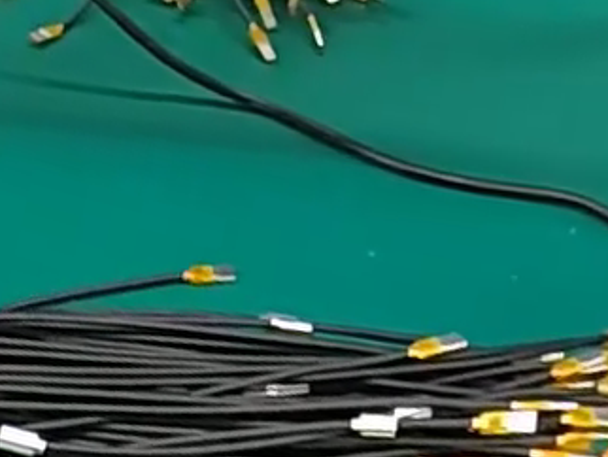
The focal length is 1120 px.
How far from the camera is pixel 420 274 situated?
0.541m

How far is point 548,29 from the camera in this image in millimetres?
725

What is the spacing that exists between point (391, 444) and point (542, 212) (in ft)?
0.649

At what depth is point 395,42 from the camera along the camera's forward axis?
68.3cm

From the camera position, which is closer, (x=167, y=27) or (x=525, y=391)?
(x=525, y=391)

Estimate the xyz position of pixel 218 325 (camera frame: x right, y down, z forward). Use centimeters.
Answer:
(-3.6, 4.0, 46.8)

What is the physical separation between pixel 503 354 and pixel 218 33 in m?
0.293

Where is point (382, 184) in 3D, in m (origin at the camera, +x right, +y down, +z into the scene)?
(0.039, -0.023, 0.577)

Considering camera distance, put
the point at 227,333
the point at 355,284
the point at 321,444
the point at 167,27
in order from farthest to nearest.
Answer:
the point at 167,27 > the point at 355,284 > the point at 227,333 > the point at 321,444

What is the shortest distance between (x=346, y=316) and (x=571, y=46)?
0.289m

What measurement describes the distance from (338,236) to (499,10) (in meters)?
0.258

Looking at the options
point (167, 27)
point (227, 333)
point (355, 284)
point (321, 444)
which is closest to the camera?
point (321, 444)

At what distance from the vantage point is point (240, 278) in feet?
1.711

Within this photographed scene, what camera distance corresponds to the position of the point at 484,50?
69.5 centimetres

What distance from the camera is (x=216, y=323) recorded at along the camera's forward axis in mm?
471

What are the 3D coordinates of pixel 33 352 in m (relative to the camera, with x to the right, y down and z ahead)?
(-0.106, 0.049, 0.434)

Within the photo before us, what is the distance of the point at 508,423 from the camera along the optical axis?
42.9 centimetres

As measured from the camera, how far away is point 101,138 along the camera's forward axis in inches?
24.18

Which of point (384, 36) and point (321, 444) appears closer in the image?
point (321, 444)

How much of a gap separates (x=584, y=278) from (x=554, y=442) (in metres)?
0.133

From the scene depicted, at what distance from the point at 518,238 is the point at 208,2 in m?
0.256

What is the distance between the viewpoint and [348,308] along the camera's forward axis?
1.700 ft

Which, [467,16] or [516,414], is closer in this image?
[516,414]
